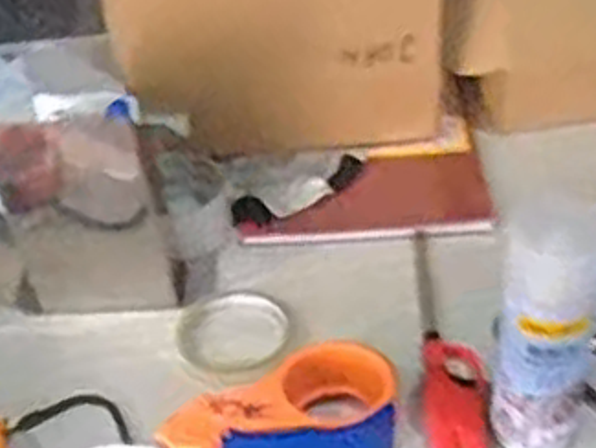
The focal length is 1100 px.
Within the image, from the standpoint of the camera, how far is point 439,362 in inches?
33.76

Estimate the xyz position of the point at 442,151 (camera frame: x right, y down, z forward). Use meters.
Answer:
(0.140, -0.071, 1.071)

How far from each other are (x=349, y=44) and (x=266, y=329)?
27.1 cm

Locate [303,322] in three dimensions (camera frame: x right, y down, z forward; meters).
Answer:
(0.005, 0.079, 0.902)

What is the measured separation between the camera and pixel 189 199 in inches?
40.42

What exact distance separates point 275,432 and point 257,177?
0.304 meters

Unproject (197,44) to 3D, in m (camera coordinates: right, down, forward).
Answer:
(-0.080, -0.149, 0.984)

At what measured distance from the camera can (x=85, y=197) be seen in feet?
3.182

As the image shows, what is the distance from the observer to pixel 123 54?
0.989 m

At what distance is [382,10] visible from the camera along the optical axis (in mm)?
985

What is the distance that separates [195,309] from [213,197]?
0.127m

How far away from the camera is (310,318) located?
0.901 metres

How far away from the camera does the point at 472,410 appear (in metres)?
0.798

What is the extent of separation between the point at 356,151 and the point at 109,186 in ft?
0.727

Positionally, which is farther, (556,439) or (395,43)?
(395,43)

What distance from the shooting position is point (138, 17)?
0.971 m

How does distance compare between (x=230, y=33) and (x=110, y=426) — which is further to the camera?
(x=230, y=33)

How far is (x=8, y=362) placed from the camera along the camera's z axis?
888 millimetres

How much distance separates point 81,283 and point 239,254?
13.0 cm

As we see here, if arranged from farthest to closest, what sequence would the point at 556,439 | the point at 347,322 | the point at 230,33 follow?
the point at 230,33
the point at 347,322
the point at 556,439

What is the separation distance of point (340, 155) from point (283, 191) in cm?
6.9

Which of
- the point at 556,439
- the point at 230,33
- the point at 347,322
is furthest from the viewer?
the point at 230,33

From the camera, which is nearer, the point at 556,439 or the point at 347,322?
the point at 556,439
